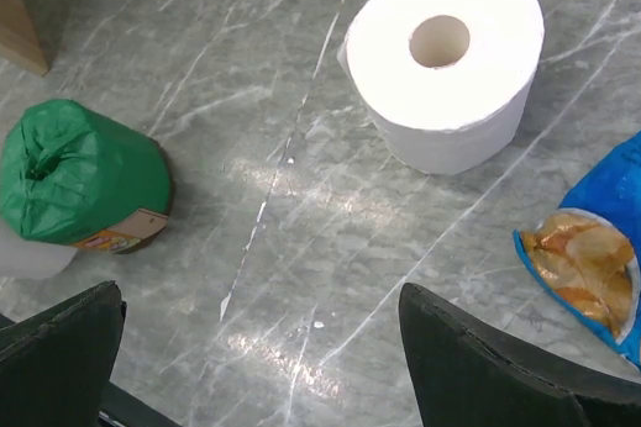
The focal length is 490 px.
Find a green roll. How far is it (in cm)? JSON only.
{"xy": [78, 170], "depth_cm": 36.1}
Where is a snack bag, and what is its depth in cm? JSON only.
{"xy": [594, 253], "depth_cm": 30.6}
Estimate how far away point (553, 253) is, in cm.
31.5
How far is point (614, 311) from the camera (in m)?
0.307
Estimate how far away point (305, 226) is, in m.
0.413
